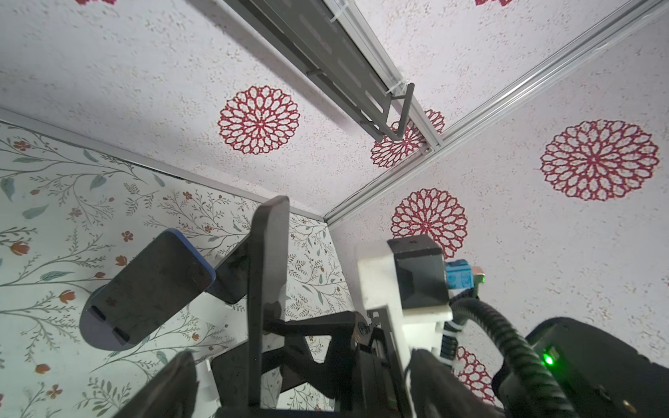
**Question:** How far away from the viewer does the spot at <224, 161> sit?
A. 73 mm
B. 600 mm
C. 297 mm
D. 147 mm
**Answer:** B. 600 mm

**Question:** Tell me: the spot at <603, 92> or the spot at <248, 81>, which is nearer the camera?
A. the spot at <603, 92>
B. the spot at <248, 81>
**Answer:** B. the spot at <248, 81>

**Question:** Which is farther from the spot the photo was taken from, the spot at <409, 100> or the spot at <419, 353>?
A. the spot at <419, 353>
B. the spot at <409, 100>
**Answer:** B. the spot at <409, 100>

